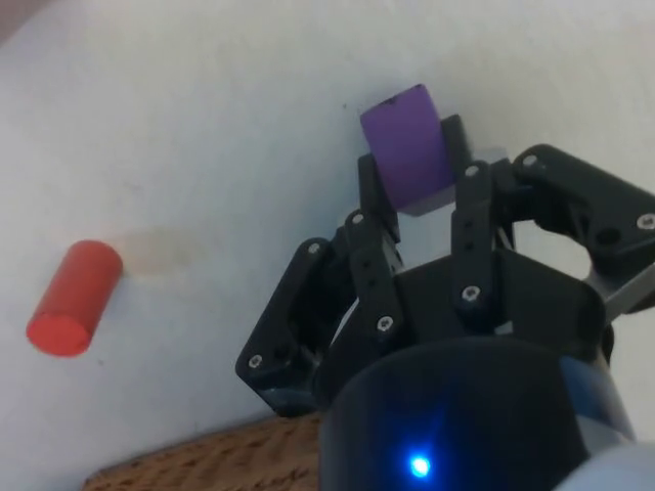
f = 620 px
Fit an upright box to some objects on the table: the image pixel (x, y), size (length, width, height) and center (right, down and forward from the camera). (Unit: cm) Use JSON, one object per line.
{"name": "red cylinder", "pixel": [64, 322], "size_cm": [2.8, 2.4, 5.9], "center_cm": [-12.3, 2.3, 31.2]}

